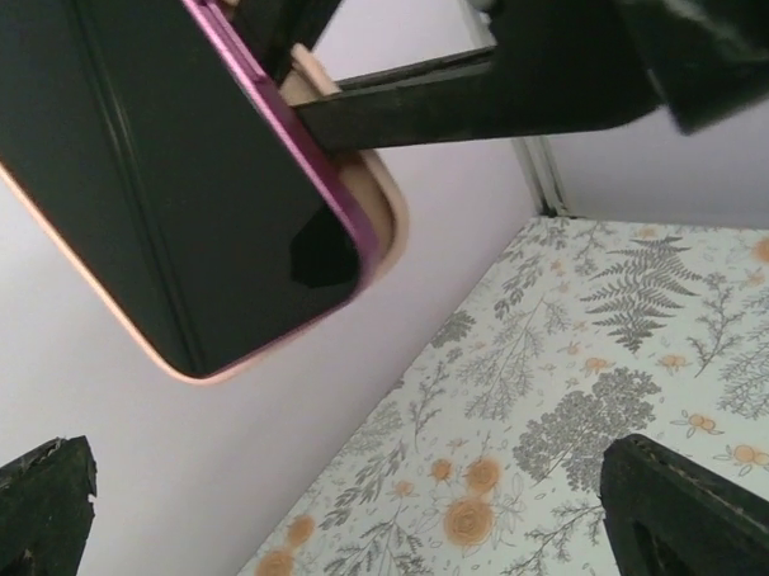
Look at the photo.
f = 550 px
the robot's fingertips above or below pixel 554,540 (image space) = above
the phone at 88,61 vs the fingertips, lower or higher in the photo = higher
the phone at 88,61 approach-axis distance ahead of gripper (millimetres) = 45
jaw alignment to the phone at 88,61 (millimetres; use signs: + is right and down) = [-52, -63]
